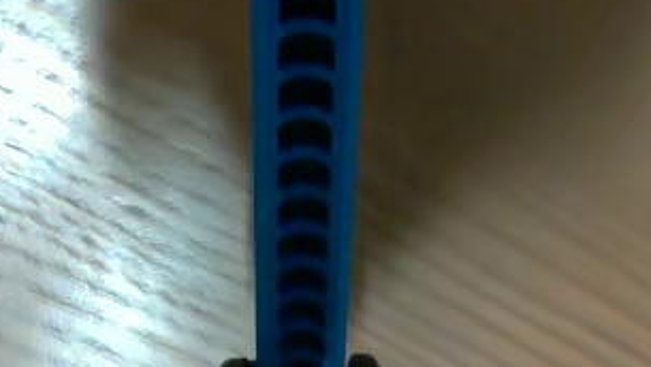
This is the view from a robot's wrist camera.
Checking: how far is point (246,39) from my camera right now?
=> 8.8 centimetres
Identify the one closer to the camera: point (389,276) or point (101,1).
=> point (101,1)
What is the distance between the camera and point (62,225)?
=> 9.8 centimetres
